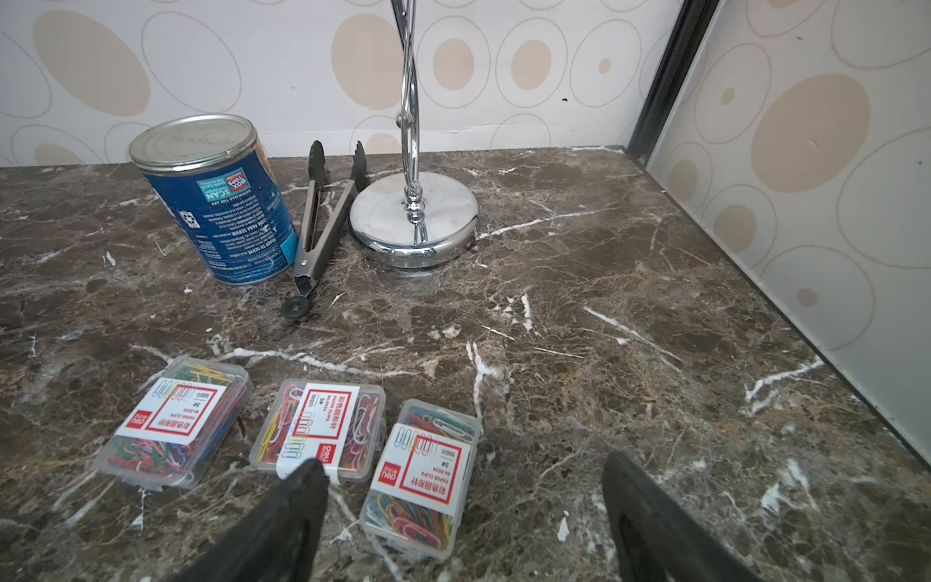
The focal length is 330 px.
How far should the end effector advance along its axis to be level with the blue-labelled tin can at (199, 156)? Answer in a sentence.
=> The axial distance from the jaws to the blue-labelled tin can is 18.5 centimetres.
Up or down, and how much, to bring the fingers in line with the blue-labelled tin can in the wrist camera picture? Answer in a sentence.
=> In the end effector frame, the vertical misalignment between the approach axis and the blue-labelled tin can is 6.3 centimetres up.
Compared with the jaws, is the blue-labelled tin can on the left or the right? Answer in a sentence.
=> To bring the tool in line with the blue-labelled tin can, nudge it left.
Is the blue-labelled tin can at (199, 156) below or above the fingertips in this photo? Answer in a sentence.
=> The blue-labelled tin can at (199, 156) appears above the fingertips in the photo.
